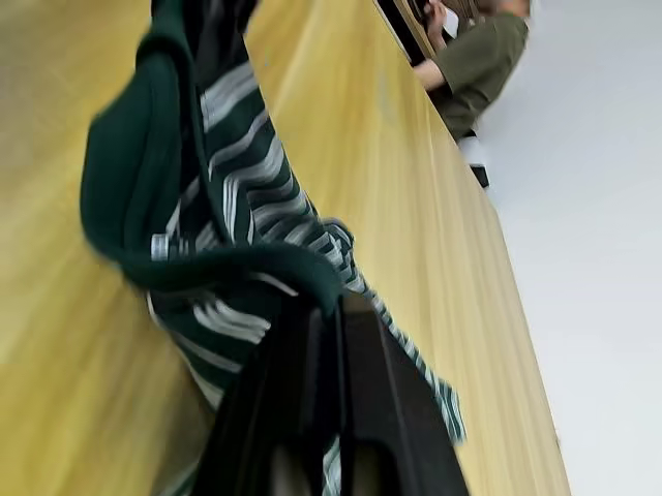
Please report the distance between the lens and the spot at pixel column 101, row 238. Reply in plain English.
Relative to the camera, the spot at pixel column 101, row 238 sits at a depth of 5.8 inches.
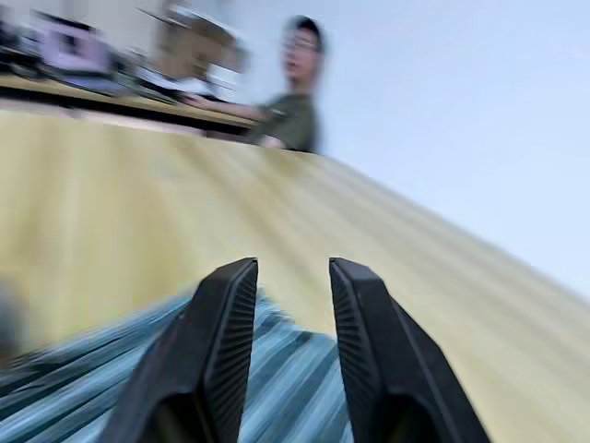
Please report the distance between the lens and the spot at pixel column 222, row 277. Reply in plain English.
Relative to the camera, the spot at pixel column 222, row 277 sits at a depth of 3.1 inches.
